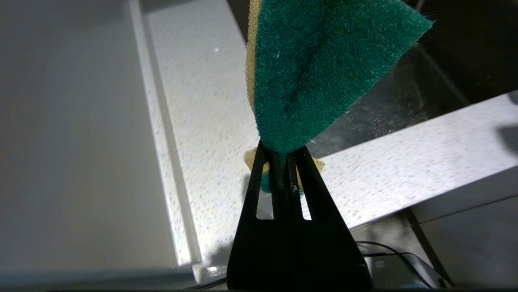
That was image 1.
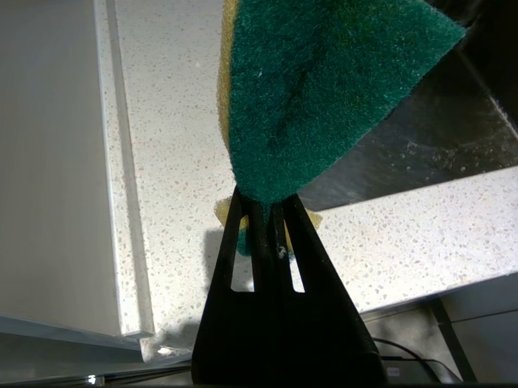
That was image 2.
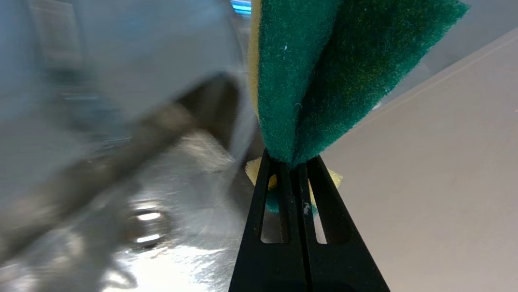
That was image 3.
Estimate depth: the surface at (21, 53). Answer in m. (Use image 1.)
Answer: 0.453
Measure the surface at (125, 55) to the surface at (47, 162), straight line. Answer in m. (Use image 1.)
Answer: 0.200
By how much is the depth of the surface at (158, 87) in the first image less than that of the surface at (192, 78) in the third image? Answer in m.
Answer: 0.137
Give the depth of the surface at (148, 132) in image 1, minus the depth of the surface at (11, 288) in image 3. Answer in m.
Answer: -0.157
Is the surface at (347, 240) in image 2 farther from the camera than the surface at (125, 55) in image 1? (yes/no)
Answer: no
